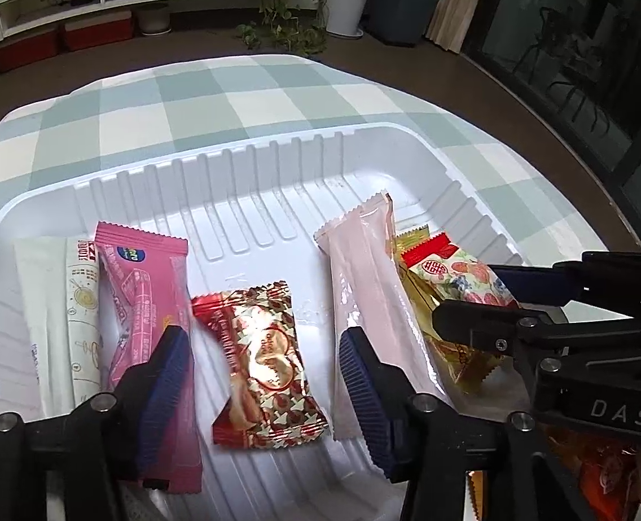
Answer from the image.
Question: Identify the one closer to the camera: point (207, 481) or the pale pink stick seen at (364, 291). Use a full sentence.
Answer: When point (207, 481) and the pale pink stick seen at (364, 291) are compared by distance to the camera, the closer is point (207, 481).

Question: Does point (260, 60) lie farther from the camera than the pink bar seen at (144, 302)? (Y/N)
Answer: Y

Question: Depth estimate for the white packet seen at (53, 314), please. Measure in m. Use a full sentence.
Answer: The camera sees the white packet seen at (53, 314) at a depth of 0.097 metres.

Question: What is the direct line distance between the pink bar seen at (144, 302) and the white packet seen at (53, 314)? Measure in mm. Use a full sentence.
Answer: distance from the pink bar seen at (144, 302) to the white packet seen at (53, 314) is roughly 36 millimetres

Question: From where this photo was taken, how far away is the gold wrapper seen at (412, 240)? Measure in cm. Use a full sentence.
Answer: Measured from the camera, the gold wrapper seen at (412, 240) is 18.9 centimetres away.

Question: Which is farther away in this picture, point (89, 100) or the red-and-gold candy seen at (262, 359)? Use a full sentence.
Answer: Of point (89, 100) and the red-and-gold candy seen at (262, 359), the more distant from the viewpoint is point (89, 100).

